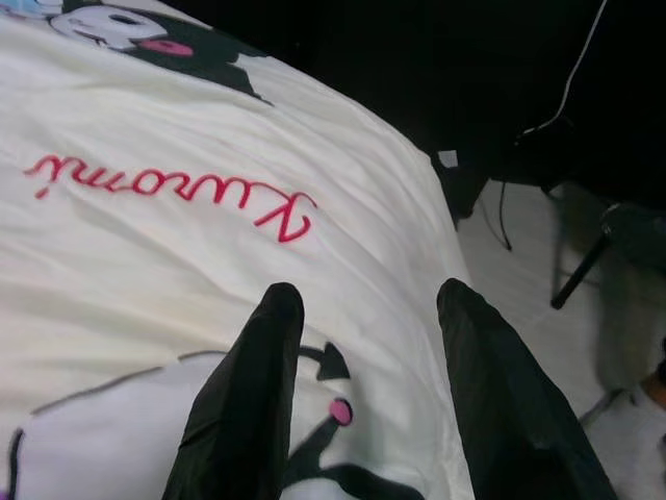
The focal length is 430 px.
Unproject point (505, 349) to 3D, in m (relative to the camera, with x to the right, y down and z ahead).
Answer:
(0.031, 0.018, 0.076)

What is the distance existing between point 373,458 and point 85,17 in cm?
36.6

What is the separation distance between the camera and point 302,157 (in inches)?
10.60

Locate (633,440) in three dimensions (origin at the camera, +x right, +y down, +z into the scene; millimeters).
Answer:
(476, 301, 672)

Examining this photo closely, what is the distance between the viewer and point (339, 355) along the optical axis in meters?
0.17

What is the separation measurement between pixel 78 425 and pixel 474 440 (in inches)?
4.87

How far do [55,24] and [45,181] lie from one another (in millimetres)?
166

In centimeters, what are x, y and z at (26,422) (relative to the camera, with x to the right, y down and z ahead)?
(-9.8, 5.4, 13.5)

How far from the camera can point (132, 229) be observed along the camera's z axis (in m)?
0.20

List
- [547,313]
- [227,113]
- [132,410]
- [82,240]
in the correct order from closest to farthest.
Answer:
[132,410] → [82,240] → [227,113] → [547,313]

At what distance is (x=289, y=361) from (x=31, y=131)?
228 mm

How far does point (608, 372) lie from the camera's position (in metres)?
0.83

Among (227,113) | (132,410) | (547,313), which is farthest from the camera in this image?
(547,313)

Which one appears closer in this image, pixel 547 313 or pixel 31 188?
pixel 31 188

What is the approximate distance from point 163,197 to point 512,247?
920 millimetres

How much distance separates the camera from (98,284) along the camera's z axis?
0.17m

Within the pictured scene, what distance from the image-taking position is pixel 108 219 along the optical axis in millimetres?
197

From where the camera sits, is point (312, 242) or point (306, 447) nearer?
point (306, 447)

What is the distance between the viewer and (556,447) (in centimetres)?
6.0

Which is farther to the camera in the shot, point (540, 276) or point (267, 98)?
point (540, 276)

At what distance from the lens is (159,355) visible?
15.7 cm

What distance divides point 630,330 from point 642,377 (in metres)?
0.10

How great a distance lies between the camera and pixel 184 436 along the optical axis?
0.07 metres
